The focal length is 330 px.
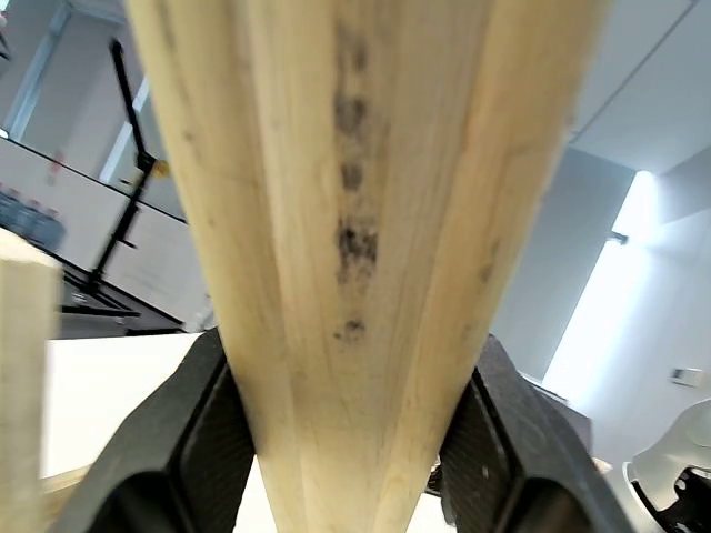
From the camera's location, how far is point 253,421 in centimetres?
6.9

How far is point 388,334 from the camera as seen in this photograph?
2.04 inches

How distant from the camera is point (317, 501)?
79mm

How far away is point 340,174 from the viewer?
0.038 m

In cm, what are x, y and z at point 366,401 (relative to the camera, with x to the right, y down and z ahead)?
(0.2, 1.9, 5.9)

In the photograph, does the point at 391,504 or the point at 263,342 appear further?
the point at 391,504

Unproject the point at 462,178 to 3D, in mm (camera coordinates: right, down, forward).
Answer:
(12, -13, 39)

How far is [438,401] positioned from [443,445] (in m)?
0.021

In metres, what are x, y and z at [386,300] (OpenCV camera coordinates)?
(0.004, 0.001, 0.048)

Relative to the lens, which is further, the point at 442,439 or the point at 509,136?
the point at 442,439

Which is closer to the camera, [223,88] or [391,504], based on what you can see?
[223,88]

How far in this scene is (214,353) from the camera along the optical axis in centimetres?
6.8

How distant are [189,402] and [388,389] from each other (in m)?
0.034

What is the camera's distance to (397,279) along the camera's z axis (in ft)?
0.152

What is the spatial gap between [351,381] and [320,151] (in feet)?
0.119

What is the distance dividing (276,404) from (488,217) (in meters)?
0.048

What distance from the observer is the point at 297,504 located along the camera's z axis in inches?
3.25

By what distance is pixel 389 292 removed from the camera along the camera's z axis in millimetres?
48

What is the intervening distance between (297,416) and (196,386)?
0.019 meters

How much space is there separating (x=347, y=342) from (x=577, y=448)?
3.9 cm

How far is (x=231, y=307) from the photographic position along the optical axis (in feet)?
0.174
